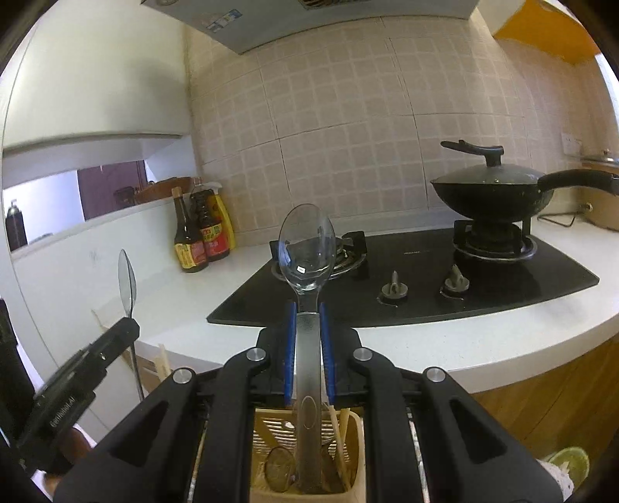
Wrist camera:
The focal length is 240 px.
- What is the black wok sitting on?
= The wok is sitting on the right burner of the stove.
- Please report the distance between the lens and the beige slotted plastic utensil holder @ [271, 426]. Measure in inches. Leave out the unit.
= 6.4
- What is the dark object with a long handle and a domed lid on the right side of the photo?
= It is a lidded wok or frying pan.
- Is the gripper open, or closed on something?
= The gripper is closed on the handle of a spoon.
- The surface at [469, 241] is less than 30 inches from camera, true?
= Yes
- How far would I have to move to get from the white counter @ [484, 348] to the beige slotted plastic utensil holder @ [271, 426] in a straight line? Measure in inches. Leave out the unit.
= 9.1
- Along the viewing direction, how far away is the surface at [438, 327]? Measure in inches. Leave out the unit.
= 10.0
